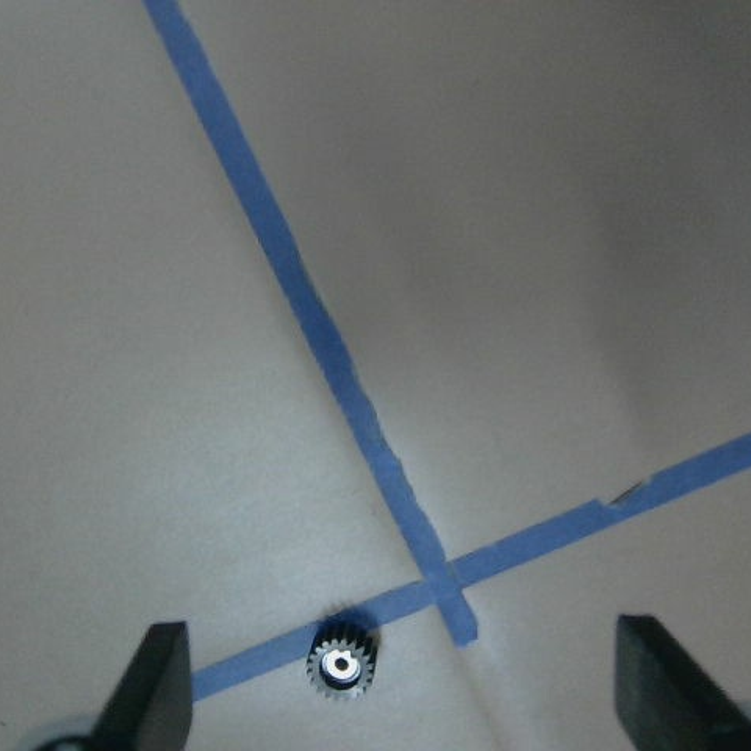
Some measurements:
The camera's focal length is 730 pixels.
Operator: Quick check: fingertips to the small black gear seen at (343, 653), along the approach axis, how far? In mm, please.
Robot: The small black gear seen at (343, 653) lies ahead of the gripper tips, along the gripper axis, by 69 mm.
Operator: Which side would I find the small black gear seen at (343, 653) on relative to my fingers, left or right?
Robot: Compared with the jaws, the small black gear seen at (343, 653) is off to the left.
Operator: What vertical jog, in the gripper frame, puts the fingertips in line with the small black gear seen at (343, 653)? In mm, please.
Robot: The up/down offset of the small black gear seen at (343, 653) from the tool axis, in gripper coordinates, is 38 mm down.
